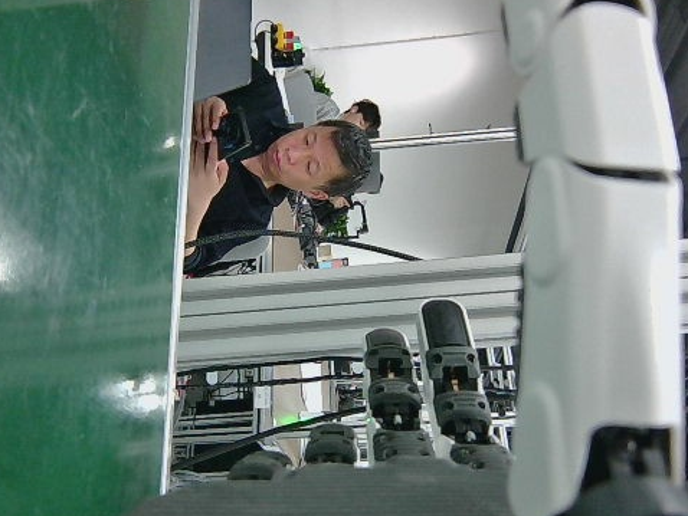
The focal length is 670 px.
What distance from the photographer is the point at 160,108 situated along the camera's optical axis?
339 millimetres

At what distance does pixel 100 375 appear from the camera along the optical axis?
0.228m

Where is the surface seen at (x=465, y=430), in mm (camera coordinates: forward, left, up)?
(208, -38, -54)

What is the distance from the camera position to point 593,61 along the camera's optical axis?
0.077 meters

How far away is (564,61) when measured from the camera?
0.258 ft

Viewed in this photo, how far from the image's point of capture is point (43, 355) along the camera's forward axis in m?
0.186

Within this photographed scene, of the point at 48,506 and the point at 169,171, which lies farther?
the point at 169,171

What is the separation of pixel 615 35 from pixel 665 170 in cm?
1.8

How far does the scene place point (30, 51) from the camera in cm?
19.1

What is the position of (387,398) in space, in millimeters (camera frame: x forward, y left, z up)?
(223, -15, -47)

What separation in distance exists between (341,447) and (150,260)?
146 mm

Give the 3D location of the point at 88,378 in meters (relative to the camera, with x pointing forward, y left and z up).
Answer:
(0.217, 0.084, -0.040)

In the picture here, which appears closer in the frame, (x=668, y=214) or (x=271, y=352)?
(x=668, y=214)

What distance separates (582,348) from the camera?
6.9cm

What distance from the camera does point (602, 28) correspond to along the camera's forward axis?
78 mm

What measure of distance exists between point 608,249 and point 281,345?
1.333 feet

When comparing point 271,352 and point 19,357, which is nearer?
point 19,357

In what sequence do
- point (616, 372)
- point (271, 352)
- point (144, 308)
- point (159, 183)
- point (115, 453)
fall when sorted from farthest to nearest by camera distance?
1. point (271, 352)
2. point (159, 183)
3. point (144, 308)
4. point (115, 453)
5. point (616, 372)

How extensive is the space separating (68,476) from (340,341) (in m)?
0.279

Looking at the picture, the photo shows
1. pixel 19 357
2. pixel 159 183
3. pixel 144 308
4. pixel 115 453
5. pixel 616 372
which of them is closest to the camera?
pixel 616 372

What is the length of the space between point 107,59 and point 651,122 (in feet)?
0.759

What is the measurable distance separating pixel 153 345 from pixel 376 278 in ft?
0.701

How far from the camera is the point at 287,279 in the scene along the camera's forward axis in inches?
18.75
